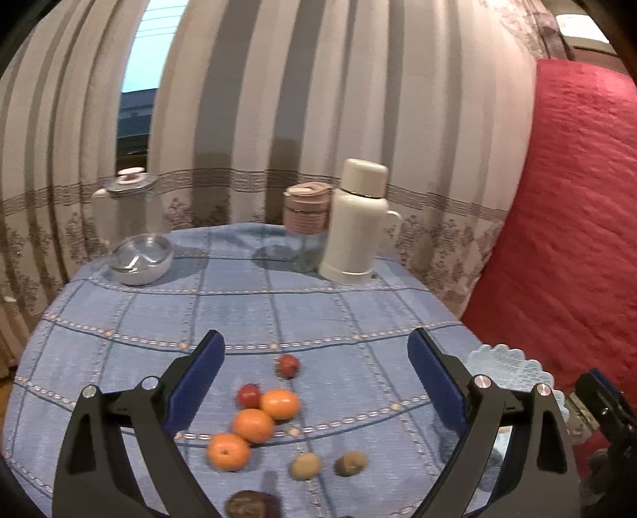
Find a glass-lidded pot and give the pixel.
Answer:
(127,207)

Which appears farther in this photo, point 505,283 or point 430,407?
point 505,283

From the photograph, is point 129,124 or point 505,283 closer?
point 129,124

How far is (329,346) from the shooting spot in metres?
0.34

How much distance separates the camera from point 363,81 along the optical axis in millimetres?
506

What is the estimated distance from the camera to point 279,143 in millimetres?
578

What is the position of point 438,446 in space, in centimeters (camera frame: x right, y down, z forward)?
(14.1, 21.2, 19.6)

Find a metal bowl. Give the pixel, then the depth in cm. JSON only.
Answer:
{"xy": [141, 259], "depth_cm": 39.4}

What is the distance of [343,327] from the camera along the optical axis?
14.87 inches

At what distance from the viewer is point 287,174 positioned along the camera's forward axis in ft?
2.02

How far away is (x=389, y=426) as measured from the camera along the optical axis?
0.743ft

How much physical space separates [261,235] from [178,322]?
0.31m

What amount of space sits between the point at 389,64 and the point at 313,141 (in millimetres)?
376

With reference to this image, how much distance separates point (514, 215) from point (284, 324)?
46.34 inches

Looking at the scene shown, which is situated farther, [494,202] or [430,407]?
[494,202]

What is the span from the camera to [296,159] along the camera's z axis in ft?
1.97

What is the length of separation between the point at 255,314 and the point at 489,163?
979 mm

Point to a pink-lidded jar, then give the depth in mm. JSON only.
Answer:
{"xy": [306, 210], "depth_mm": 446}

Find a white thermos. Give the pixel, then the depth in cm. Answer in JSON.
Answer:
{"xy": [356, 222], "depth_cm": 45.0}

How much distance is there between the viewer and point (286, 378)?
0.28m

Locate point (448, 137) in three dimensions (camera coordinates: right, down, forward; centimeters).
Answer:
(45.0, -42.2, 66.1)
